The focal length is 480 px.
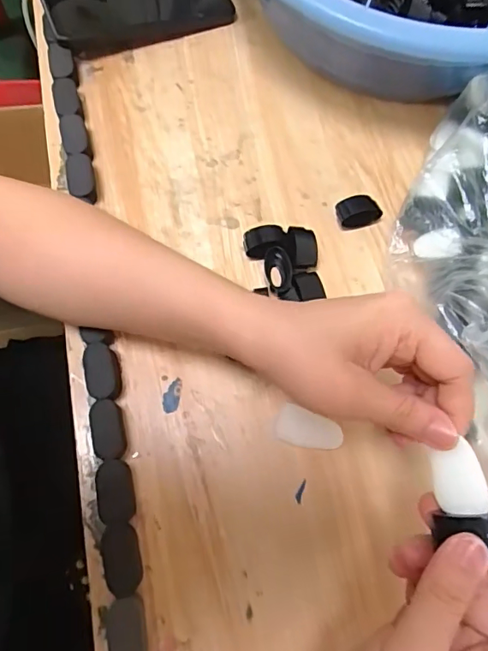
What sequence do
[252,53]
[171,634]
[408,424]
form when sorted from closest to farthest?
[408,424] < [171,634] < [252,53]

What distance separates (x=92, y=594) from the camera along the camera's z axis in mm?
296

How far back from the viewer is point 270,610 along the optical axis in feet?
0.969

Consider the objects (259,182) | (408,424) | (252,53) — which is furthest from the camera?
(252,53)

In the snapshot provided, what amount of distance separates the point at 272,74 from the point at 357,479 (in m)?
0.343

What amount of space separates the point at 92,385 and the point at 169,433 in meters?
0.060

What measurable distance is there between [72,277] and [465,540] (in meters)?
0.230

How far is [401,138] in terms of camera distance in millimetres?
411

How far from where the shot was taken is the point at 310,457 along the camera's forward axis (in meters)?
0.321

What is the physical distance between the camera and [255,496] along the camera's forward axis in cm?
31.6

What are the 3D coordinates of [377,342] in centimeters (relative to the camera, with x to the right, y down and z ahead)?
(6.0, 0.7, 21.3)

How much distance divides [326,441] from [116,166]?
0.881 ft

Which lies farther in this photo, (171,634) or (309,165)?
(309,165)

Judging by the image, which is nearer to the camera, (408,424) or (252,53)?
(408,424)

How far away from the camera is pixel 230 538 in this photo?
1.015ft

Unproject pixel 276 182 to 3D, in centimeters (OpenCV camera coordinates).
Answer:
(2.7, -11.8, 38.5)

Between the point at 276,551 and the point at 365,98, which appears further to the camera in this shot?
the point at 365,98

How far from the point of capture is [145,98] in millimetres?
401

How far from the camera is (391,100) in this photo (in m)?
0.414

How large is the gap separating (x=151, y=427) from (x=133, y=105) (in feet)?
0.874

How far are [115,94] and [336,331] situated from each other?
1.008 ft

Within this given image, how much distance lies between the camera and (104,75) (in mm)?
410

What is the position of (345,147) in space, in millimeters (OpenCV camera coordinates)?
(88, -154, 401)
